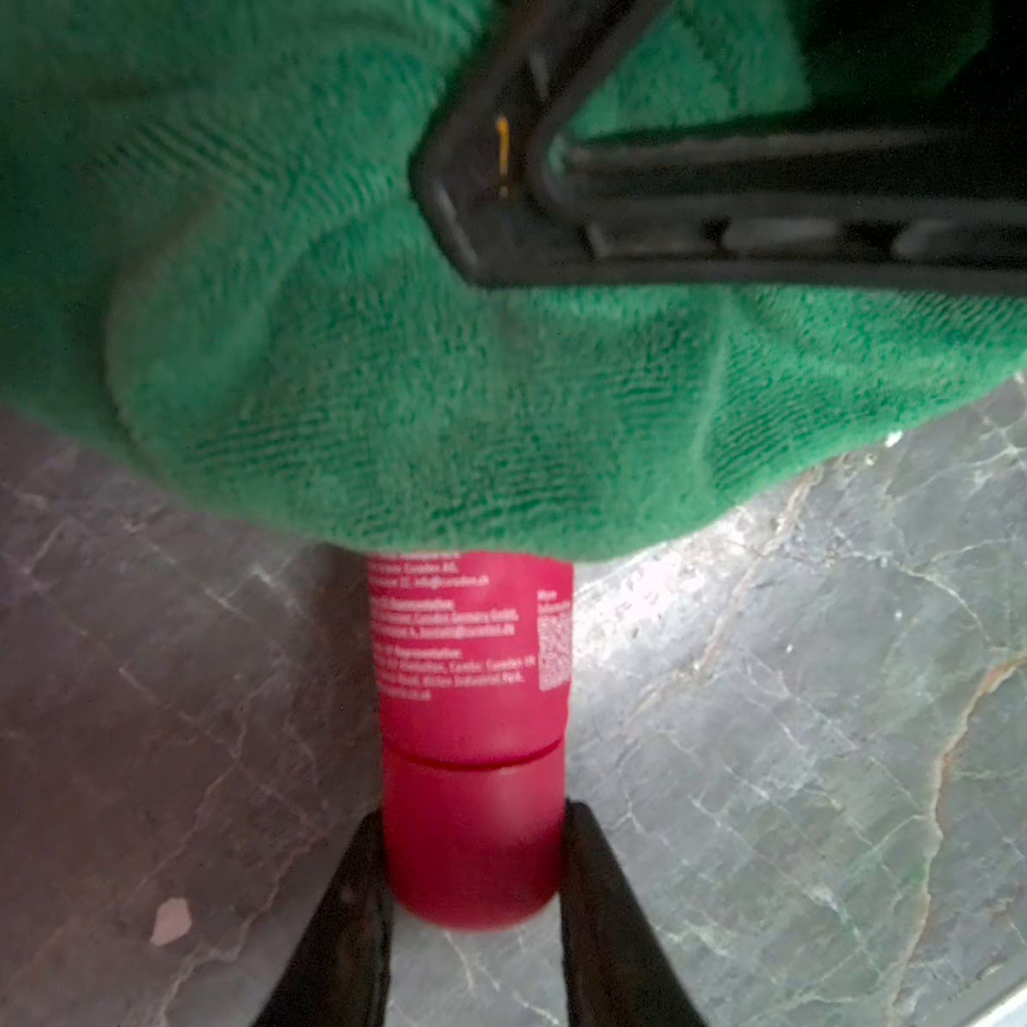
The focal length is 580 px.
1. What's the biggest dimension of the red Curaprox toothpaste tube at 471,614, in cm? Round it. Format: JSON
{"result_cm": 5}
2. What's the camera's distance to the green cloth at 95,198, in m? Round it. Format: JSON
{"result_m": 0.07}
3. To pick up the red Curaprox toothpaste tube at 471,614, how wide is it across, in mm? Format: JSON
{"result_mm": 25}
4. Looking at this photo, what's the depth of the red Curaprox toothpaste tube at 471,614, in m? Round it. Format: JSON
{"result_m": 0.08}
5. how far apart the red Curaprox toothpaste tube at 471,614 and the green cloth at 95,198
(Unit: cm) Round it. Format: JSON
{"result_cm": 7}
